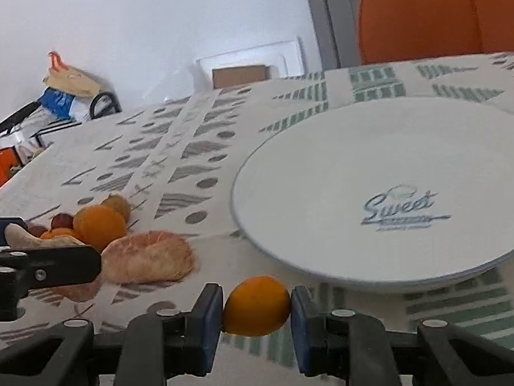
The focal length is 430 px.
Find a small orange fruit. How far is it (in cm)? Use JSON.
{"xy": [258, 306], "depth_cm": 13.4}
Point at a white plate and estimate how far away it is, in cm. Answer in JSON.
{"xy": [388, 195], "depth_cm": 27.8}
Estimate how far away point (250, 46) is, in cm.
174.5
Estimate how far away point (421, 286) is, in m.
0.169
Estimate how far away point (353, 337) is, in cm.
8.7
